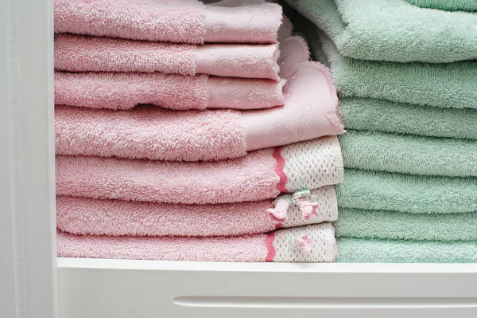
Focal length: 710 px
the pink hand towel located at (203, 124) depth from viewpoint: 70.2cm
the folded towel located at (203, 174) depth from viewpoint: 71.5cm
pixel (357, 32) depth from viewpoint: 69.2cm
pixel (401, 171) depth from viewpoint: 74.5cm
pixel (148, 256) depth from viewpoint: 71.9cm
